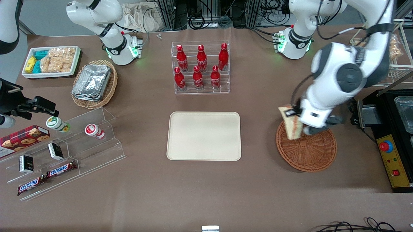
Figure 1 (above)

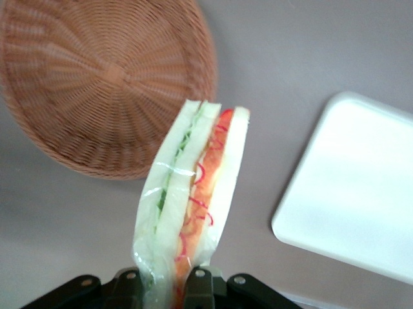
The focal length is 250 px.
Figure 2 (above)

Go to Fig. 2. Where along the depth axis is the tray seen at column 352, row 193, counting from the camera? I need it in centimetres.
42.5

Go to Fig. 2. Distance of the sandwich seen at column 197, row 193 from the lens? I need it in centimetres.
12.9

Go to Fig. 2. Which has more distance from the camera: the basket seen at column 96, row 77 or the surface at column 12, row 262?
surface at column 12, row 262

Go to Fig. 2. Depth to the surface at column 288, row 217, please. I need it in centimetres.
43.8

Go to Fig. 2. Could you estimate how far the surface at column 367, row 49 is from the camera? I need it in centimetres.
36.5

